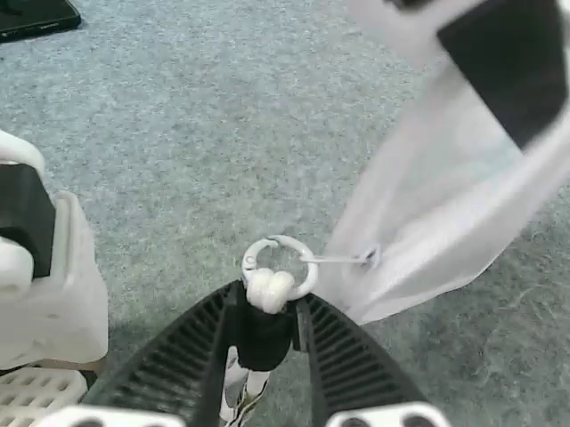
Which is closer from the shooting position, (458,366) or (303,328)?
(303,328)

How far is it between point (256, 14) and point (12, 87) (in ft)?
0.867

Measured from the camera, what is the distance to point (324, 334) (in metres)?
0.103

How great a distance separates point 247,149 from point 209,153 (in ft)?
0.099

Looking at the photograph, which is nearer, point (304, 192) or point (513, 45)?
point (513, 45)

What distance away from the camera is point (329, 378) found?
0.287 feet

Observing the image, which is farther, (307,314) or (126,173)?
(126,173)

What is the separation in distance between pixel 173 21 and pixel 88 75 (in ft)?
0.384

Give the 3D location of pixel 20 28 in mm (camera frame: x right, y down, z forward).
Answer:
(-256, -175, 375)

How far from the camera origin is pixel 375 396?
0.081 m

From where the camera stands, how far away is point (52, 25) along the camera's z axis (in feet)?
1.276

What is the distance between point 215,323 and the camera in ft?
0.350

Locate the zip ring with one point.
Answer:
(279,264)

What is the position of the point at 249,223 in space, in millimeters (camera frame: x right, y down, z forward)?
(-31, 7, 286)

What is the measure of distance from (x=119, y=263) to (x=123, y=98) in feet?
0.547

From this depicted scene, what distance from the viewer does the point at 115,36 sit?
0.403 m

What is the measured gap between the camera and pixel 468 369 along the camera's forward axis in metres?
0.242

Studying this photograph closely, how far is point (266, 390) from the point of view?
0.731 feet
